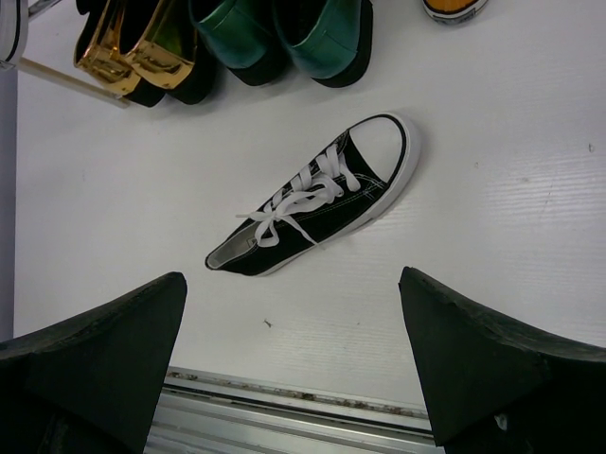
[request] is the robot hand on the right or left of the orange shoe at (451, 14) in this shot?
[reply] left
[request] Measured from the orange shoe, is the black sneaker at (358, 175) up or down in the camera frame?
[reply] down
[request] To end up at the orange shoe, should the black sneaker be nudged left or right?
[reply] right
